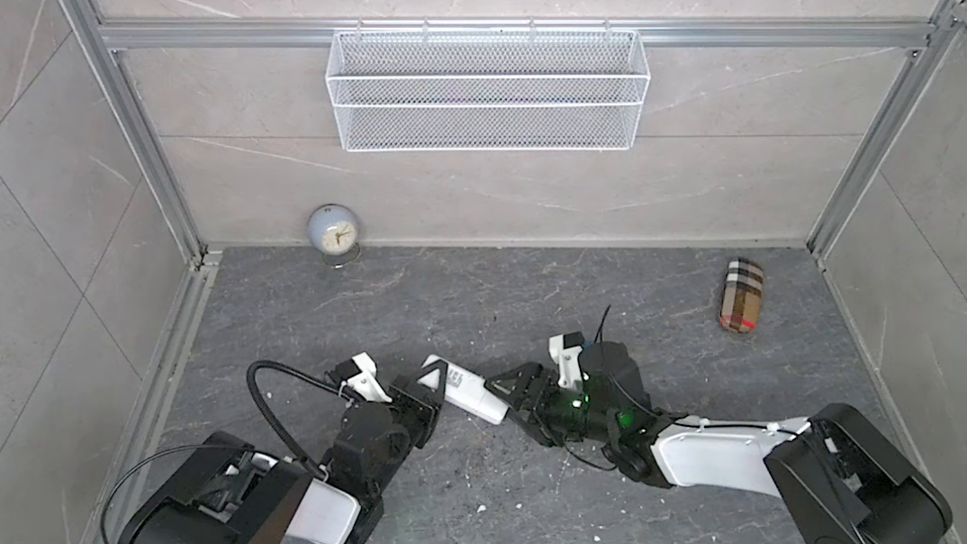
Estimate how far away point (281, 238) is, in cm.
124.4
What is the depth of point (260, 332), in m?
1.11
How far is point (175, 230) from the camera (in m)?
1.21
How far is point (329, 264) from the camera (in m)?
1.20
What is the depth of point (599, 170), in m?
1.13
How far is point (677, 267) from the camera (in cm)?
120.4
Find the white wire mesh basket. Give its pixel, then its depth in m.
(582, 95), 0.903 m
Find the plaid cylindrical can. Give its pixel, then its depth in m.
(742, 284), 1.132 m
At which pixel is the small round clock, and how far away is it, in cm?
(331, 227), 115.7 cm
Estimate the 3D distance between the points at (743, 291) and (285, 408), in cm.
77.7
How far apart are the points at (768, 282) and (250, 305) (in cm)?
92.0
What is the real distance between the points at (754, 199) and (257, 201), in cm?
90.0
